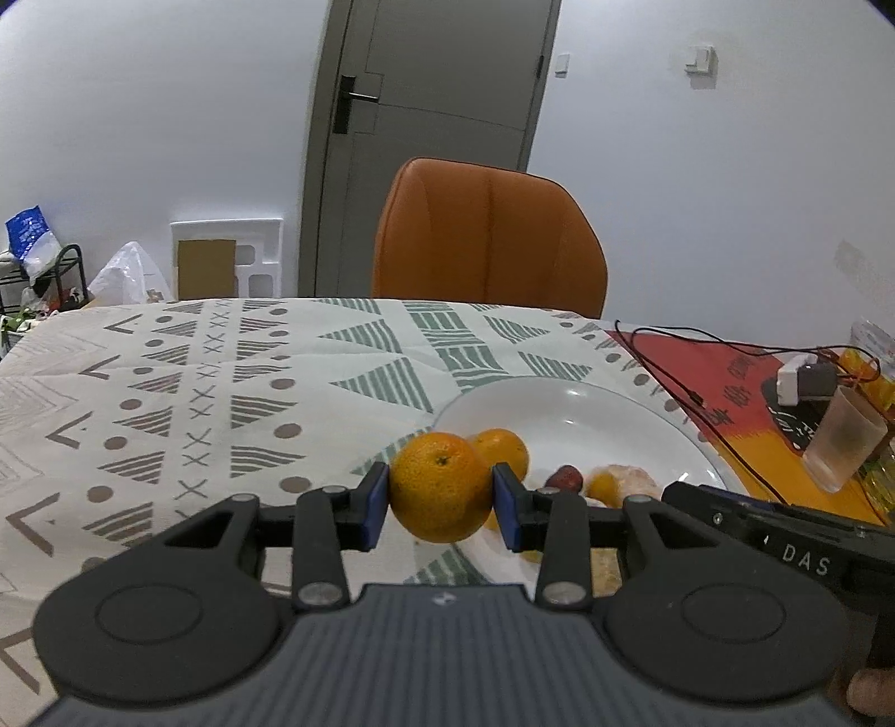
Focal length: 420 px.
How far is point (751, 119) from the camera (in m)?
0.609
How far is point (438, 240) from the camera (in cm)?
67.5
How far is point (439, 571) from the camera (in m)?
0.198
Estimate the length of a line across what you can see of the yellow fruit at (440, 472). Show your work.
True span ≈ 3.7 cm
Edge pixels: (440, 432), (440, 542)
Apparent span = 542 - 432 = 110 px
